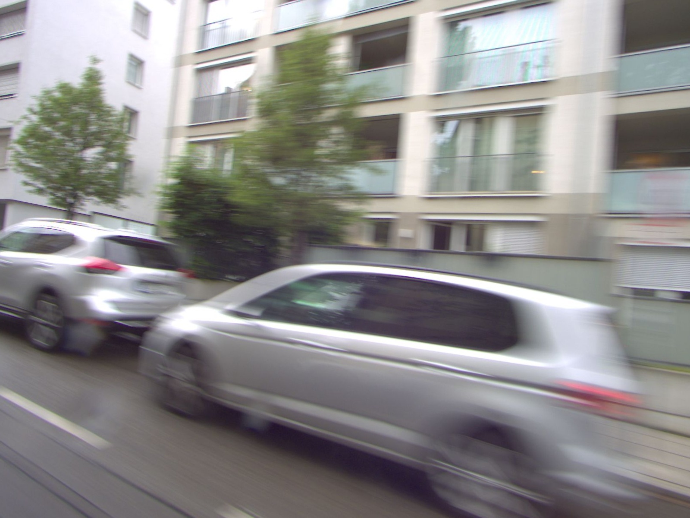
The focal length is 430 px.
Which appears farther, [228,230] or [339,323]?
[228,230]

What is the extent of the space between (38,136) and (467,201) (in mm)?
13228

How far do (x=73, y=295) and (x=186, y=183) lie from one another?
527 cm

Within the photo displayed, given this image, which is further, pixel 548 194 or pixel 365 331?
pixel 548 194

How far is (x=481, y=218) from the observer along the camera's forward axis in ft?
36.7

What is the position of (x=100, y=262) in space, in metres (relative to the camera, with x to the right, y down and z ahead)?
(-3.17, 0.04, 5.52)

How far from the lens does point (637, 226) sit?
31.9 feet

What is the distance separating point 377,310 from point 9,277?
18.8 feet

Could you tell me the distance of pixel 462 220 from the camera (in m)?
11.6

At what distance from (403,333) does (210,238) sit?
841cm

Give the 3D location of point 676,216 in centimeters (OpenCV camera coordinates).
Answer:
(357, -44, 459)

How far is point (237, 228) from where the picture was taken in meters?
11.4

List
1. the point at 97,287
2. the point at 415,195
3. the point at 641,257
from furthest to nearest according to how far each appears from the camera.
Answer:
the point at 415,195 > the point at 641,257 > the point at 97,287

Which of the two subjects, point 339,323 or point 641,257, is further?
point 641,257

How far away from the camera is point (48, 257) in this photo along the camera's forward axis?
19.8ft

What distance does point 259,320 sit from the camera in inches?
147

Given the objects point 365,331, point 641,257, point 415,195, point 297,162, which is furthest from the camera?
point 415,195

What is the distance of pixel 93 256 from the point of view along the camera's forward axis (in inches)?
217

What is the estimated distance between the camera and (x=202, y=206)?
10.4 meters

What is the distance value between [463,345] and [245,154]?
659 cm

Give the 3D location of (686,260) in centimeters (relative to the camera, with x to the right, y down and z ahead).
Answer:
(754, 4, 940)

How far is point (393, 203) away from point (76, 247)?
842 centimetres

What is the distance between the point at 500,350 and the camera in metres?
2.94
